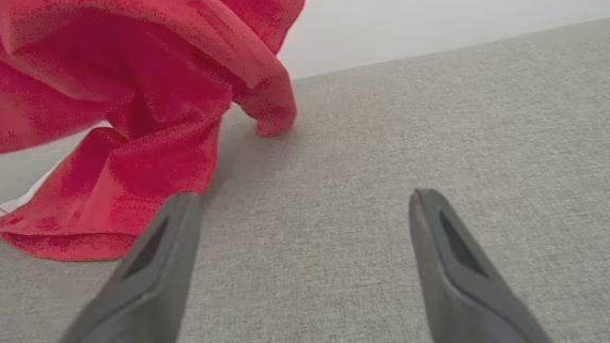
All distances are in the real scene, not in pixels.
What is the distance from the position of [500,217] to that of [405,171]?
2.28 inches

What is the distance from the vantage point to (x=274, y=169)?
0.296 meters

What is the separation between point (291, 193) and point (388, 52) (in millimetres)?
339

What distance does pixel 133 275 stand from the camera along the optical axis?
88 mm

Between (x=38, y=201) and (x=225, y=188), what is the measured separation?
0.102 metres

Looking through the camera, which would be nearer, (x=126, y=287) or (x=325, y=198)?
(x=126, y=287)

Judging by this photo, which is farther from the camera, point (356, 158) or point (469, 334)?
point (356, 158)

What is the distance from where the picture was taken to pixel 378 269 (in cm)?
21.5

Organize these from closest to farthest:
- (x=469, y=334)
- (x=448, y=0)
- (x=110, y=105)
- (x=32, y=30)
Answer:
(x=469, y=334) < (x=32, y=30) < (x=110, y=105) < (x=448, y=0)

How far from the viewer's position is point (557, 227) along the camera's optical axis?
0.703ft

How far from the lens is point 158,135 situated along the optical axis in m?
0.273

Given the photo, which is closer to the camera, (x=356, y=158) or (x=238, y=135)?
(x=356, y=158)

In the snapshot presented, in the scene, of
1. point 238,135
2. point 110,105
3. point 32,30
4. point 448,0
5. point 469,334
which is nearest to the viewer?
point 469,334

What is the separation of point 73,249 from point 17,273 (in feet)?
0.104

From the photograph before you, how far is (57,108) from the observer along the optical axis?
0.791 feet

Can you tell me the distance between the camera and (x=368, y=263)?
21.8cm

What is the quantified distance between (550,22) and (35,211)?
0.504 meters

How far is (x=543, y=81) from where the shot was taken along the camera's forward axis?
0.322 m

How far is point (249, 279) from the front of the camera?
22.6 centimetres

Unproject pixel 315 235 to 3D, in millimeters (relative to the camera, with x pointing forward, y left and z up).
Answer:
(241, -5, -30)

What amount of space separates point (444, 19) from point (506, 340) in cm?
52.1

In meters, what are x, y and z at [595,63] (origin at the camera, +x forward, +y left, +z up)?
(0.333, -0.189, 0.070)

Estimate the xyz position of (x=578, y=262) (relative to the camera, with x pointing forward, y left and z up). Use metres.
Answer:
(0.197, -0.107, -0.035)
